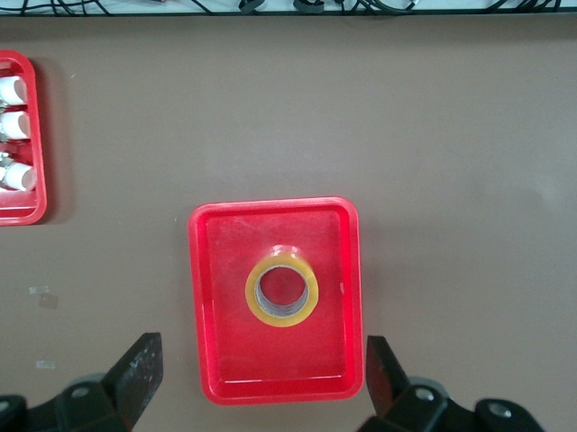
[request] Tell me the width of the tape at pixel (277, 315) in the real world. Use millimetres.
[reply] Close to 112 mm.
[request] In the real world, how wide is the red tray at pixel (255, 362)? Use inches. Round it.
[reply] Looks like 10 in.
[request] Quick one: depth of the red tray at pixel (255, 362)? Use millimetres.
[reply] The depth is 594 mm.
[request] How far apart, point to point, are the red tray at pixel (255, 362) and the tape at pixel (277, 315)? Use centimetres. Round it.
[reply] The distance is about 12 cm.
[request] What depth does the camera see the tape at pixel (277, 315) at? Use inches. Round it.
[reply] 21 in or so.
